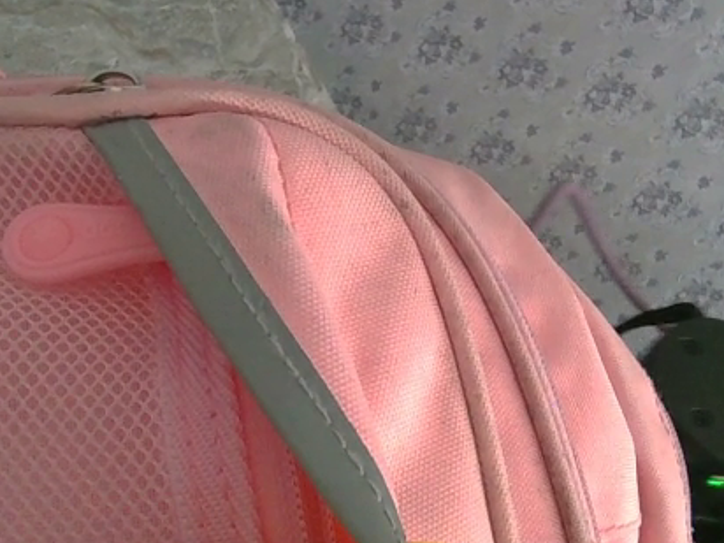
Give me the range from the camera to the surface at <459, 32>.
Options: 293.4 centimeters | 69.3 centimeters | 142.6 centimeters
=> 69.3 centimeters
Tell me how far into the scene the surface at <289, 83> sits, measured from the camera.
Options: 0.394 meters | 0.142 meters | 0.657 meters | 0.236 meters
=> 0.657 meters
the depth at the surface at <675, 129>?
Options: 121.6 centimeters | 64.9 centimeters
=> 64.9 centimeters
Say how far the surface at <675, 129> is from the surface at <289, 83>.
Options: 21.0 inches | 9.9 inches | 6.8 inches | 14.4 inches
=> 14.4 inches
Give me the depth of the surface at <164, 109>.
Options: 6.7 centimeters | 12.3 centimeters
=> 12.3 centimeters
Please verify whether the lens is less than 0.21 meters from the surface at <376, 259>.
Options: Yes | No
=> Yes
